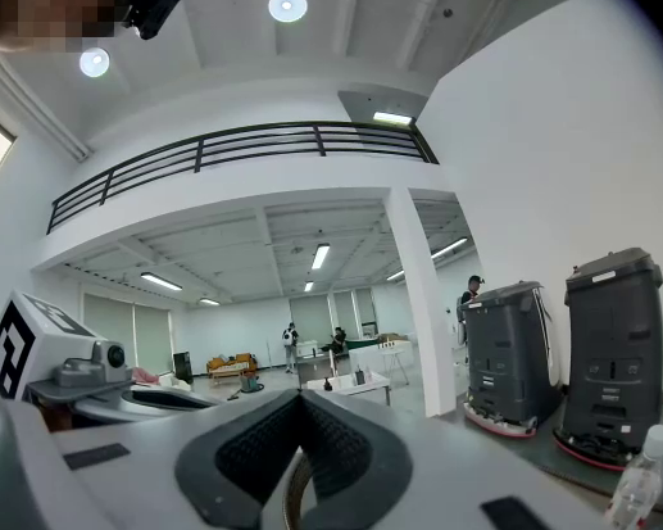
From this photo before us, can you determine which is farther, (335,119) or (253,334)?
(253,334)

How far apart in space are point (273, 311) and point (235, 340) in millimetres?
1335

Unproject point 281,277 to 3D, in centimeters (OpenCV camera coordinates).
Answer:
(-121.7, 30.3, 460.1)

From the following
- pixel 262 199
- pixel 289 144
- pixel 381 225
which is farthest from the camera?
pixel 381 225

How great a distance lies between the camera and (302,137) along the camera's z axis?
226.8 cm

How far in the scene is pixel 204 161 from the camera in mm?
1928

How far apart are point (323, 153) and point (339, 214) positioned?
2.890 feet

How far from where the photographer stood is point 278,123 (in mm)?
2244

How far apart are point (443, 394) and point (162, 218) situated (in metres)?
3.180

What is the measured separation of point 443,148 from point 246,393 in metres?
5.487

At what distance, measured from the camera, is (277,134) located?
2.209 meters

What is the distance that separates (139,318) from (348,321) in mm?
5448

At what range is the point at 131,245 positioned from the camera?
5.754 ft

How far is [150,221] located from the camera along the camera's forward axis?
4.772ft

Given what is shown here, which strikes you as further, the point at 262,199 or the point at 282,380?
the point at 282,380

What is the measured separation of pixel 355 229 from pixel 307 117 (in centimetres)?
187.6

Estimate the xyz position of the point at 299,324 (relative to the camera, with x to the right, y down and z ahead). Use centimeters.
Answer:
(-81.8, 153.2, 480.5)

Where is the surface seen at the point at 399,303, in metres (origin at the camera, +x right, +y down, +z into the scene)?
(1.848, 1.001, 5.093)

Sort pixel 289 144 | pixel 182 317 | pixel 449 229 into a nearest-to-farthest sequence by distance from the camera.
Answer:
pixel 289 144 → pixel 449 229 → pixel 182 317

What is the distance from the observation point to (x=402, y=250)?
6.565 ft

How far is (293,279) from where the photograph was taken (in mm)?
4865

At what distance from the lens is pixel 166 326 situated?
13.962ft
